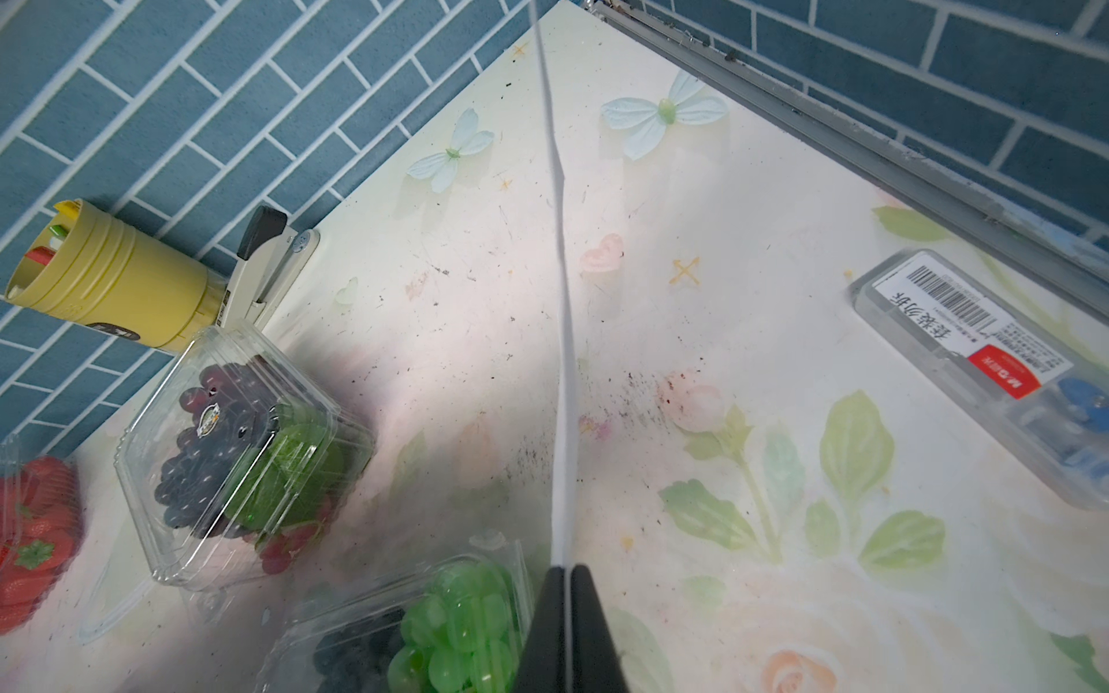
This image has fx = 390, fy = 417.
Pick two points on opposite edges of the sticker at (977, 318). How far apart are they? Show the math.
Real size: about 3.1 cm
Edge pixels: (952, 351), (992, 300)
Size in pixels = sqrt((992 - 952)^2 + (351 - 300)^2) = 65 px
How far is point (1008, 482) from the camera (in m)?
0.179
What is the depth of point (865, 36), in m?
0.268
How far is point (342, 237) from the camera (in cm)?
48.5
